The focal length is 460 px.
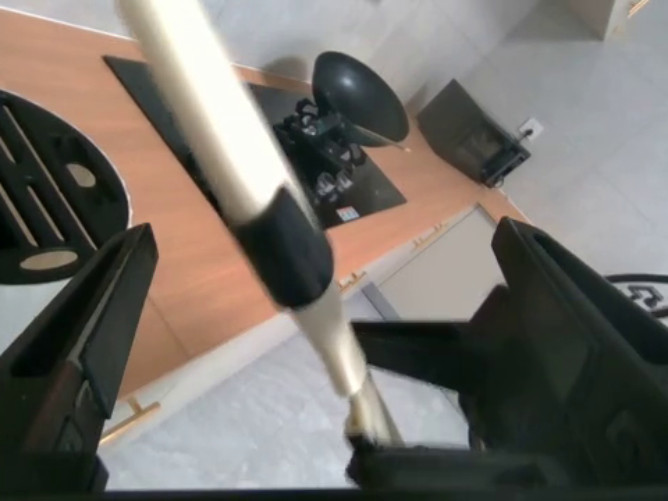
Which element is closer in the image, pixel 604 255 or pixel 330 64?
pixel 330 64

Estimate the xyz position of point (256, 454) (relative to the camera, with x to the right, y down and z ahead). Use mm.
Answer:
(-245, 641, 1391)

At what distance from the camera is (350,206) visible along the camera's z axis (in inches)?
38.70

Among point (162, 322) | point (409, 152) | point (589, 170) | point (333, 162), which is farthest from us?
point (589, 170)

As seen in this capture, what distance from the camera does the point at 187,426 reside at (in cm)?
125.8

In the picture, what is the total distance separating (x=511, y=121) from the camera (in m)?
1.935

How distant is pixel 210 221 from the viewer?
0.631m

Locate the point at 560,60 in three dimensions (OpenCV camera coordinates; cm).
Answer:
(86.9, -73.5, 183.5)

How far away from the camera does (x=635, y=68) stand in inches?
68.68

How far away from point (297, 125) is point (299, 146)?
42 millimetres

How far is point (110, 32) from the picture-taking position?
0.762 metres

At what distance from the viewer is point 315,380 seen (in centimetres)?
175.5

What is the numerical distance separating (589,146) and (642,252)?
0.448 m

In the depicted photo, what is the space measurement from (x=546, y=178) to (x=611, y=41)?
0.532 metres

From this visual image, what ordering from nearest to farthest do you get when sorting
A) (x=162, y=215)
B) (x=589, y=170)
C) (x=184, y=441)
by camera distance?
1. (x=162, y=215)
2. (x=184, y=441)
3. (x=589, y=170)

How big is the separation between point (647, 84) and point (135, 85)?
1.810m

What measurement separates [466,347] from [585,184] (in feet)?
6.365

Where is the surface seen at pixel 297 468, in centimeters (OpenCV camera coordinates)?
(-12.5, 72.6, 148.5)

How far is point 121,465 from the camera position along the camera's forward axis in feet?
3.495

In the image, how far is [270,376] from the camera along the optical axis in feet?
5.241

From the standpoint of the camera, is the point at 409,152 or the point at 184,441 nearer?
the point at 184,441

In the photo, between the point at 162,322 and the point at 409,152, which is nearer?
the point at 162,322

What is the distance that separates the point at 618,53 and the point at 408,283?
1140mm
